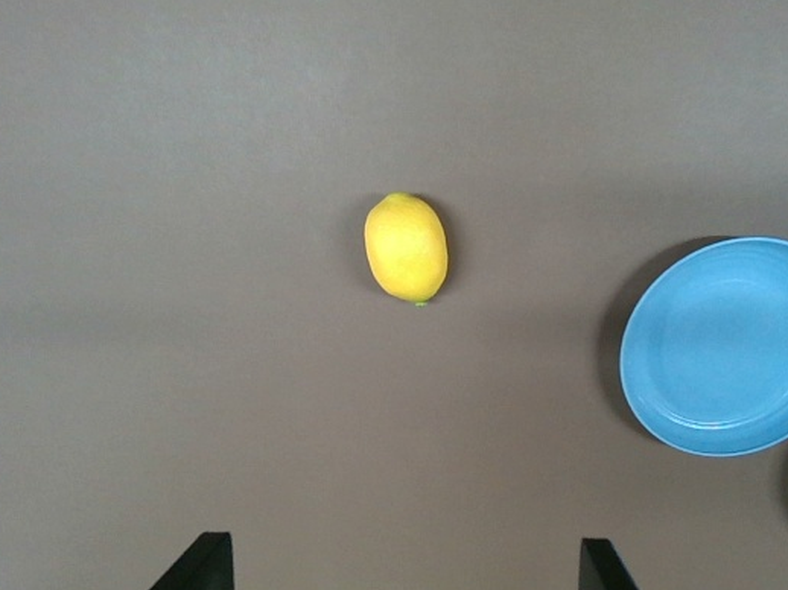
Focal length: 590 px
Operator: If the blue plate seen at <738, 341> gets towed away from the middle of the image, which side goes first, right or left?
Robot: right
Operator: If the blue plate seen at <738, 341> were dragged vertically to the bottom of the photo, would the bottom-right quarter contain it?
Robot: yes
